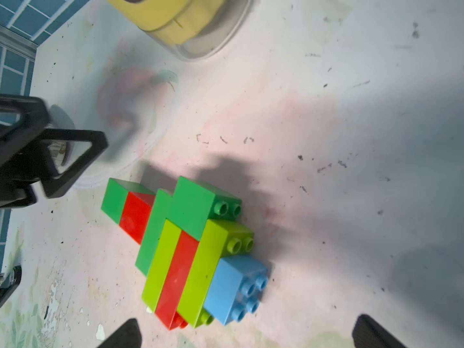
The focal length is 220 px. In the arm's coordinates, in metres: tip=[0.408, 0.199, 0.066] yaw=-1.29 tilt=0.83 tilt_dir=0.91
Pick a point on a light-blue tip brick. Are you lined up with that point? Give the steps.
Light-blue tip brick: at (236, 288)
Going straight down, the gripper lands at: (290, 298)
Gap right in the picture ≈ -0.017 m
Gap up in the picture ≈ 0.008 m
Picture right, in the arm's axes = (cos(yaw), sin(yaw)) = (cos(-1.29), sin(-1.29)) = (0.277, -0.961)
Picture up, in the arm's axes = (-sin(yaw), cos(yaw)) = (0.961, 0.277)
Move = gap right × picture right + gap up × picture up = -0.017 × (0.277, -0.961) + 0.008 × (0.961, 0.277) = (0.003, 0.019) m
New position = tip + move = (0.408, 0.199) + (0.003, 0.019) = (0.411, 0.218) m
Length of the move = √(0.003² + 0.019²) = 0.019 m
Lined up (within 0.02 m)? 0.019 < 0.02, so yes
